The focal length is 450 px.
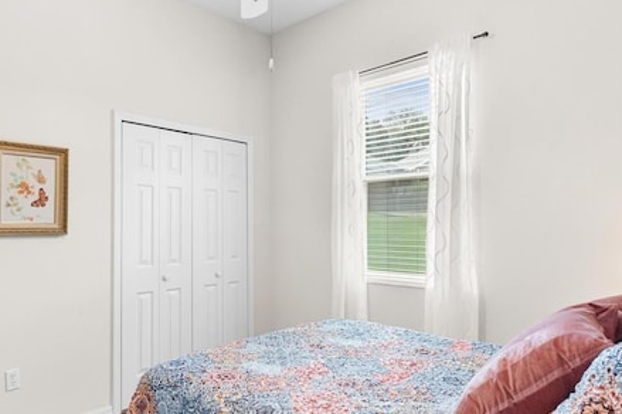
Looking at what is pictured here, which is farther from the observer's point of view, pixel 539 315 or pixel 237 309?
pixel 237 309

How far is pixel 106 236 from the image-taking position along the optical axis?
289 centimetres

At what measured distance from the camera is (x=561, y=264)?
103 inches

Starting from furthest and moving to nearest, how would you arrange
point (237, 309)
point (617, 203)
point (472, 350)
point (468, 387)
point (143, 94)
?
1. point (237, 309)
2. point (143, 94)
3. point (617, 203)
4. point (472, 350)
5. point (468, 387)

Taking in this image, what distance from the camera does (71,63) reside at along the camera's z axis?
9.09ft

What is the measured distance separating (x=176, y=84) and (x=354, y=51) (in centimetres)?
138

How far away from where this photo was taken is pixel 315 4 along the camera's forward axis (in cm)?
366

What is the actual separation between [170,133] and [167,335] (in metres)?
1.52

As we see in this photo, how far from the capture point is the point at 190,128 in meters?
3.45

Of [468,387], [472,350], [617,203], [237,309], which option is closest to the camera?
[468,387]

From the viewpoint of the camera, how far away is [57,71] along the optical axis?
2.70m

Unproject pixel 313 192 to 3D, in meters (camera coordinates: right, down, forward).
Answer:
(0.01, -0.12, 3.77)

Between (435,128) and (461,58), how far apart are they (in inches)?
17.0

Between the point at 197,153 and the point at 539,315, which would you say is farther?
the point at 197,153

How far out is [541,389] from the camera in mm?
1134

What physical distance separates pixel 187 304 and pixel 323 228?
1.25 meters

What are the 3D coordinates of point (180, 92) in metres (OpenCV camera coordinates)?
(-1.02, -0.87, 3.42)

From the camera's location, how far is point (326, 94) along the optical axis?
372 centimetres

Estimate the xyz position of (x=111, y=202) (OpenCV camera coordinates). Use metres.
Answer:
(-1.37, -0.03, 2.93)

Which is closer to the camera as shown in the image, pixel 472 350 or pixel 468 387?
pixel 468 387

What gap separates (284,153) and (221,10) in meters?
1.26

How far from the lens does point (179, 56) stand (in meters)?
3.43

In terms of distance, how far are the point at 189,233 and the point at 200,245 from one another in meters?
0.15
